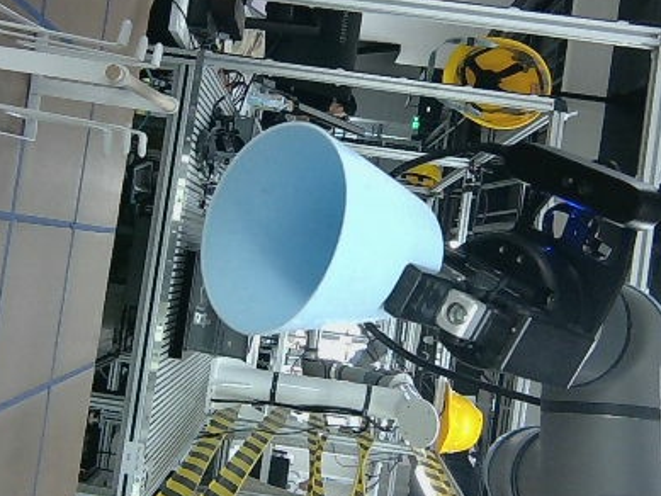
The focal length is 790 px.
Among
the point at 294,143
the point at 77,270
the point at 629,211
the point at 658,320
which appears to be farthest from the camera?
the point at 77,270

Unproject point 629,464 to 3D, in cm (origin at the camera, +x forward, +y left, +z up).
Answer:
(46.2, -17.1, -12.4)

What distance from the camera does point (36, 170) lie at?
0.979 meters

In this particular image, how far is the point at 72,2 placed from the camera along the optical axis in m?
1.010

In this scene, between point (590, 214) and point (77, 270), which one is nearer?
point (590, 214)

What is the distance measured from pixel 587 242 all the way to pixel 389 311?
113 mm

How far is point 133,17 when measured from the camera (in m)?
1.291

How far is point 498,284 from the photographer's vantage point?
0.382 m

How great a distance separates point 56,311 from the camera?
3.764ft

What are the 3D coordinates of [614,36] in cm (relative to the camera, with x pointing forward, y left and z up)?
(138.3, -49.1, 36.8)

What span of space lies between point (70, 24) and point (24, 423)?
0.552m

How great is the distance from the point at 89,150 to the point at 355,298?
928mm

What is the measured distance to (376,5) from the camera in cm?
139.6

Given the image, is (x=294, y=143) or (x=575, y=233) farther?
(x=575, y=233)

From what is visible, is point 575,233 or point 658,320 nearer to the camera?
point 575,233

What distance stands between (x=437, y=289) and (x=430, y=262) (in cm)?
2.6

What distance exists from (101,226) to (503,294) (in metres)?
1.033

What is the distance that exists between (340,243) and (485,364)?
8.9cm

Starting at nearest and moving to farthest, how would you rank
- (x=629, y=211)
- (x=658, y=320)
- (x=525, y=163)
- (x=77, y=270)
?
1. (x=629, y=211)
2. (x=525, y=163)
3. (x=658, y=320)
4. (x=77, y=270)

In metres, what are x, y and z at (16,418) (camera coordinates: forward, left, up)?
(1.046, 0.424, -0.231)

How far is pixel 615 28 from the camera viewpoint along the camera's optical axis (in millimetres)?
1380

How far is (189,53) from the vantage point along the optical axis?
1.867 m

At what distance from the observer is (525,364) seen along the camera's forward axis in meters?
0.373
